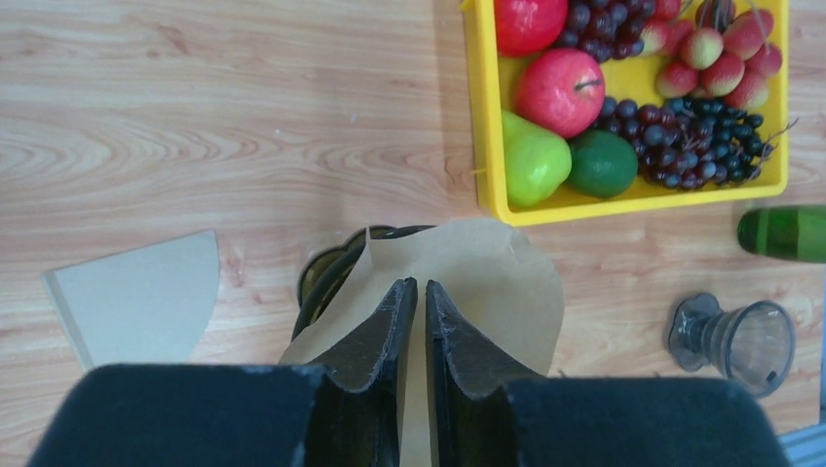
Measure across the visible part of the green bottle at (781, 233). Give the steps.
Actual size ≈ 6.0 cm
Edges: (781, 207), (781, 258)
Size in the image = 258 - 207 = 51 px
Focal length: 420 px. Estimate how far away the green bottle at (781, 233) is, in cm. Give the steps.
Depth = focal length × actual size / size in the image = 420 × 6.0 / 51 = 49.4 cm
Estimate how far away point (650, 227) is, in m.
0.485
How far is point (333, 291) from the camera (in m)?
0.175
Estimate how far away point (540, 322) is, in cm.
16.9
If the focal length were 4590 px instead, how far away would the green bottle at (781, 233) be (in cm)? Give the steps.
Depth = focal length × actual size / size in the image = 4590 × 6.0 / 51 = 540.0 cm
